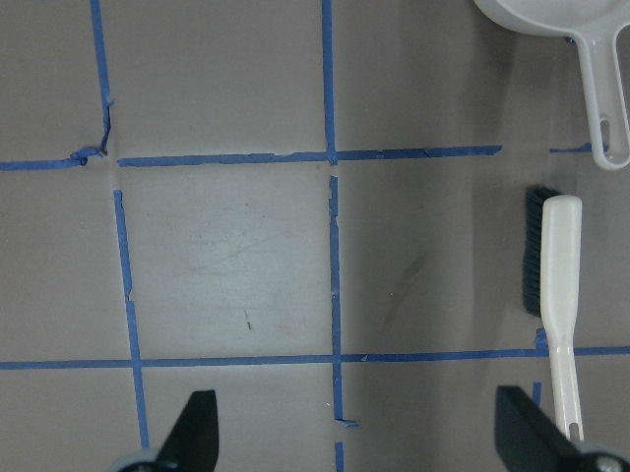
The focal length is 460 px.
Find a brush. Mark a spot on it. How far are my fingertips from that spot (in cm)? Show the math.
Where the fingertips would meet: at (353, 401), depth ≈ 16.0 cm
Brush: at (554, 213), depth ≈ 45.2 cm
Forward = object depth − fingertip depth = 45.2 − 16.0 = 29.2 cm
Right of the fingertips ≈ 22.2 cm
Down from the fingertips ≈ -8.1 cm
Distance = √(forward² + right² + down²) = √(29.2² + 22.2² + (-8.1)²) = 37.6 cm
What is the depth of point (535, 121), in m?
0.491
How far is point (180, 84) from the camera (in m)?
0.485
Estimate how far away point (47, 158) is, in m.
0.501
